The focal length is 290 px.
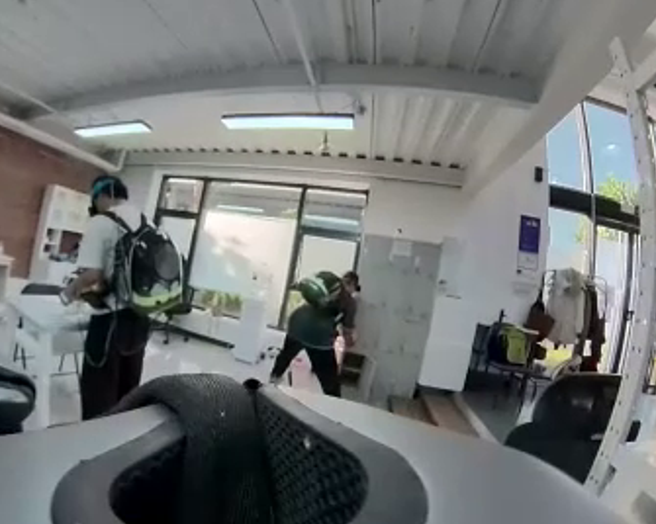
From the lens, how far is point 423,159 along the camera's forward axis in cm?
370.8

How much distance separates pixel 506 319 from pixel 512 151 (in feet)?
6.789

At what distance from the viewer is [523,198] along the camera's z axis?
145.70 inches

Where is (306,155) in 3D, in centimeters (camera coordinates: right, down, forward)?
(-26.0, -148.3, 398.7)

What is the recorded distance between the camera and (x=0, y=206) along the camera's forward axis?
248.8 centimetres

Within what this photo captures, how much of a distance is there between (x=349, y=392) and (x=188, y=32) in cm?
387.7

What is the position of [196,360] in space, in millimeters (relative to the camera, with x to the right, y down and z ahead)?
(-1595, 1277, 3373)

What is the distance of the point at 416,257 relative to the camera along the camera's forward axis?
3482 millimetres

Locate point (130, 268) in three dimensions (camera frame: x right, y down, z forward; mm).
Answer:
(-920, 41, 1186)

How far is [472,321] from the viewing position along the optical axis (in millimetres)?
3373

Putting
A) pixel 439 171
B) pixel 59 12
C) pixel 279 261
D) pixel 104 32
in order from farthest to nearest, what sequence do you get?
1. pixel 279 261
2. pixel 439 171
3. pixel 104 32
4. pixel 59 12

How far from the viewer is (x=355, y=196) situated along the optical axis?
4.244 metres

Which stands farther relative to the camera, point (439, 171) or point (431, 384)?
point (439, 171)

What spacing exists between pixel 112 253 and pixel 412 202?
11.482 ft

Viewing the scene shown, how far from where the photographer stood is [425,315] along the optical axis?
341.7 centimetres

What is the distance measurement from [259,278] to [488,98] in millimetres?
3194

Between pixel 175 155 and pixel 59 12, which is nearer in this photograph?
pixel 59 12

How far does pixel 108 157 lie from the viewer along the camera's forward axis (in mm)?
3935

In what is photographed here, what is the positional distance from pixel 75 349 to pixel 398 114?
10.607 feet

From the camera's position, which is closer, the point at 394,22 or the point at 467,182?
the point at 394,22

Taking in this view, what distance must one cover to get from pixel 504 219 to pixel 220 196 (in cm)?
405.7

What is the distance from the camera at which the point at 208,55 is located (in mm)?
1948

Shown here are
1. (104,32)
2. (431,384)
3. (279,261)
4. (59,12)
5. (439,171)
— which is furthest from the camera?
(279,261)
